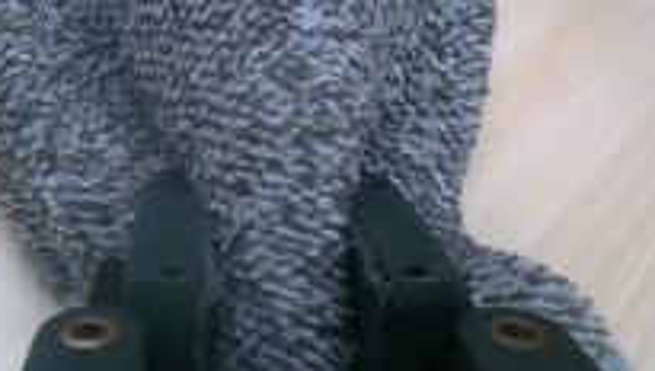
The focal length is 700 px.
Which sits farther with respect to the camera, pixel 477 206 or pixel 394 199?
pixel 477 206

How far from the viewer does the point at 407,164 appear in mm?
110

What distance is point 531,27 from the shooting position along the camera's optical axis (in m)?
0.181

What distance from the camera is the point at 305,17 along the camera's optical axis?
0.314ft

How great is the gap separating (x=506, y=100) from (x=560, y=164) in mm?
19

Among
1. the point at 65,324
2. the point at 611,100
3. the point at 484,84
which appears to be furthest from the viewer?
the point at 611,100

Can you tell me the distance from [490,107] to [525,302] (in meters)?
0.074

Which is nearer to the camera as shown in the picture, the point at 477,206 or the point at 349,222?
the point at 349,222

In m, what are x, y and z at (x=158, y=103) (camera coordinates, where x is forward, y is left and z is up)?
(0.096, 0.024, 0.012)

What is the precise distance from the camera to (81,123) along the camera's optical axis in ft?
0.327

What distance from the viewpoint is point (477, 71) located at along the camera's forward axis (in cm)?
12.4

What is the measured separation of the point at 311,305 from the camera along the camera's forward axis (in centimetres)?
8.6

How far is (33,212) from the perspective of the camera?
3.80 inches

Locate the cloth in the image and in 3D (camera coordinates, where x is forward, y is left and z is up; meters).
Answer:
[209, 36], at (0.094, 0.016, 0.020)

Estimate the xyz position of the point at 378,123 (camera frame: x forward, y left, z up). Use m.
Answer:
(0.109, -0.007, 0.009)

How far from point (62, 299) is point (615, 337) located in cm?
11.2

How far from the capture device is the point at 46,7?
10.5cm
